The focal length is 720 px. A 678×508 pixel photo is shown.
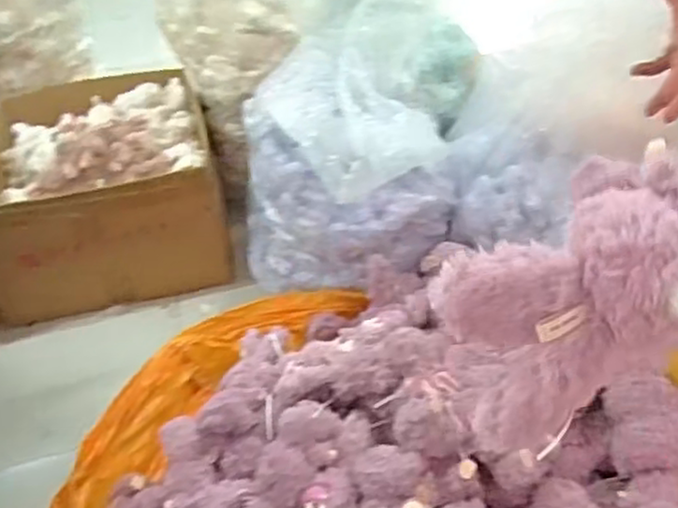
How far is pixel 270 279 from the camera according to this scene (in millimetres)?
1448

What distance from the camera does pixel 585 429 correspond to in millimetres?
1050

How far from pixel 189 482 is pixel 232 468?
71mm

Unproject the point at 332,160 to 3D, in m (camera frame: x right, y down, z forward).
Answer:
(-0.009, -0.148, 1.142)

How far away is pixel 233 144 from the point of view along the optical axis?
5.523 feet

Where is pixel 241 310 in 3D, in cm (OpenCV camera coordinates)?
(-17.9, 10.3, 134.3)

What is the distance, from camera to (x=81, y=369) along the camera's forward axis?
147.3 cm

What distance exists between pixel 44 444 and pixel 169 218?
1.625 ft

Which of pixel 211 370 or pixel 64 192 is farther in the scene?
pixel 64 192

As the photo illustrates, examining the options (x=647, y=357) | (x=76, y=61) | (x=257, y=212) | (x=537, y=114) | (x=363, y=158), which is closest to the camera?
(x=647, y=357)

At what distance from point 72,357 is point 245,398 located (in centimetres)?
56.8

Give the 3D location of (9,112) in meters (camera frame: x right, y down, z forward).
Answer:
(-0.758, -0.327, 1.726)

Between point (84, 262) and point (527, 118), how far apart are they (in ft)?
3.11

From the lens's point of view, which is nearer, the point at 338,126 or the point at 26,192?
the point at 338,126

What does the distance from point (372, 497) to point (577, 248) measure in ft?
2.01

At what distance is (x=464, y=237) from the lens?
1.33 metres

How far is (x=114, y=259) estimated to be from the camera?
156.6 centimetres

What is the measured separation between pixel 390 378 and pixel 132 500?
0.39 m

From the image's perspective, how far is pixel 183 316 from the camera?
152.1 cm

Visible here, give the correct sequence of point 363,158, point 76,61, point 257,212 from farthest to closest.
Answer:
point 76,61 > point 257,212 > point 363,158

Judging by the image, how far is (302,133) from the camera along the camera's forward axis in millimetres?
1188

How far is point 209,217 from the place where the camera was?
1519 mm

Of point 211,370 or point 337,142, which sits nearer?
point 337,142
